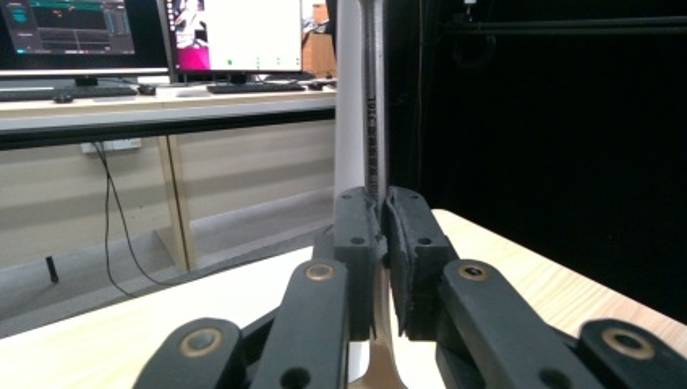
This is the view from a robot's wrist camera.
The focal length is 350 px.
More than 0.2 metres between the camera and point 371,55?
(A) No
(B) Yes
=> A
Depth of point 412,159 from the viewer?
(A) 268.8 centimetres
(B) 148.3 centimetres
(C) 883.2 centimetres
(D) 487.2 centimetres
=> B
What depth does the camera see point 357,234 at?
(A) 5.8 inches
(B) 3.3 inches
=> B
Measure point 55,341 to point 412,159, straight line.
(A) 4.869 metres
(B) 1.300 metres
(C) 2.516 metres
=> B
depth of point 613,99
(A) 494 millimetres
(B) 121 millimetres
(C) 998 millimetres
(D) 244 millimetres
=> C
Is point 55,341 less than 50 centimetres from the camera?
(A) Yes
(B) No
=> A
